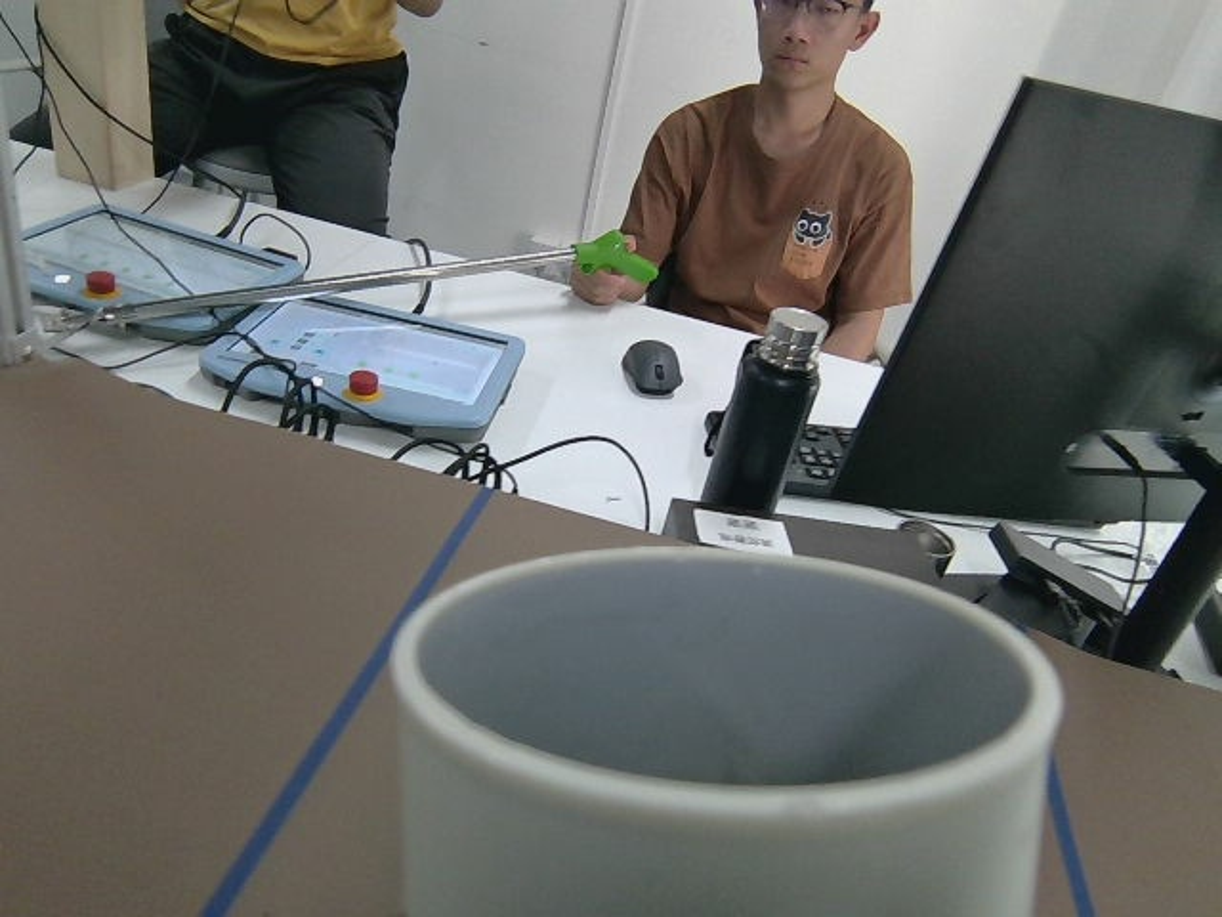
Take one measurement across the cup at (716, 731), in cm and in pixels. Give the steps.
Physical span ≈ 7.6 cm
Edge pixels: (401, 731), (1054, 731)
Span in pixels = 1054 - 401 = 653 px
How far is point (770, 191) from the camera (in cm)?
149.8
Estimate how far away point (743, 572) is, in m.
0.152
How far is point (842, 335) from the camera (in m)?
1.538
